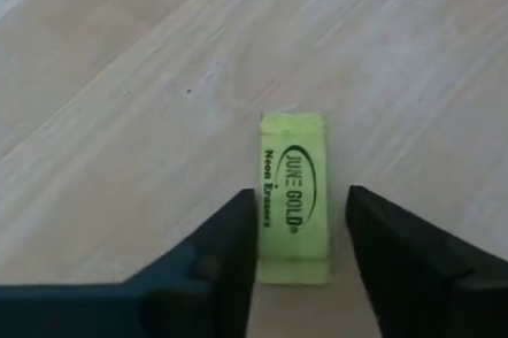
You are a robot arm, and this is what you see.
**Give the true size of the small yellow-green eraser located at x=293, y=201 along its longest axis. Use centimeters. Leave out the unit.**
4.7

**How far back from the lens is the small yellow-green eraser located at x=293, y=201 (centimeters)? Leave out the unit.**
10.1

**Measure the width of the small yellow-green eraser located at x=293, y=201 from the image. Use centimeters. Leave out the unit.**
1.8

